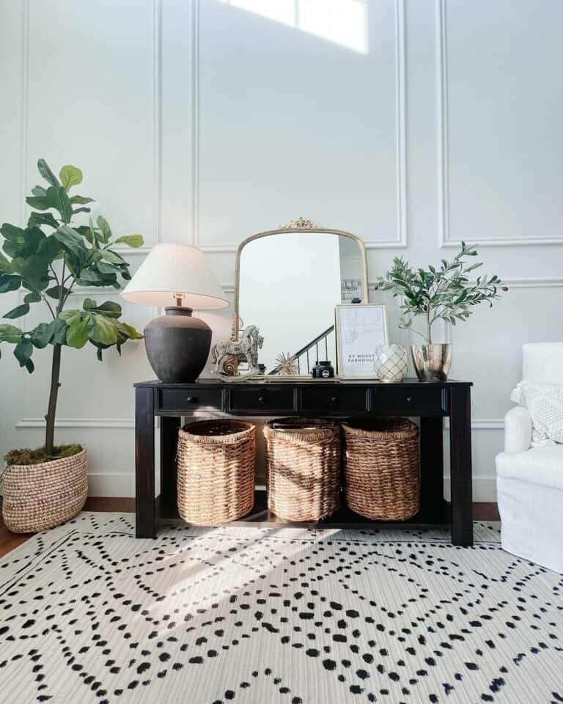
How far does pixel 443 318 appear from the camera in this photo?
1.82 metres

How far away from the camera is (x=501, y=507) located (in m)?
1.52

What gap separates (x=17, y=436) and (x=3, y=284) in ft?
3.27

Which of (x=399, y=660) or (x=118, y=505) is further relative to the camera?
(x=118, y=505)

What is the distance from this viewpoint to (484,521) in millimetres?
1771

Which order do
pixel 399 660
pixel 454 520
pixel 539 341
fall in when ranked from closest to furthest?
pixel 399 660 < pixel 454 520 < pixel 539 341

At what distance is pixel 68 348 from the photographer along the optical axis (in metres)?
2.17

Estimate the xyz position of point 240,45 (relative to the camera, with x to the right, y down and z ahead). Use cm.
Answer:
(-25, -188, 208)

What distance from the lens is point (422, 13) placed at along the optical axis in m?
2.03

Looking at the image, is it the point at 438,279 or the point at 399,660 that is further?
the point at 438,279

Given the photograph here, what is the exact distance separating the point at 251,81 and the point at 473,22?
135cm

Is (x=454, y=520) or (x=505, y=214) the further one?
(x=505, y=214)

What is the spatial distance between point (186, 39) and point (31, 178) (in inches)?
51.6

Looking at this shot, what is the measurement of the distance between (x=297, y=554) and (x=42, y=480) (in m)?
1.31

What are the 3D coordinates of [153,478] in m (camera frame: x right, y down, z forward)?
(-0.60, 0.59, 1.59)

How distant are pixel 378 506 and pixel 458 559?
0.37 meters

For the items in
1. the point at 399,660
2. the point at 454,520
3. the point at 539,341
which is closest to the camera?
the point at 399,660

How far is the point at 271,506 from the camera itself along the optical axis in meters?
1.68

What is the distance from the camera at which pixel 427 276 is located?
171 centimetres

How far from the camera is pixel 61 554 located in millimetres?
1487

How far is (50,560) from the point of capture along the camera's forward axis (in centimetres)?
144

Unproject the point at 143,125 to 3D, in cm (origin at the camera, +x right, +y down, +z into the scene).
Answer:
(-87, -143, 213)

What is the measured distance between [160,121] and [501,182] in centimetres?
210
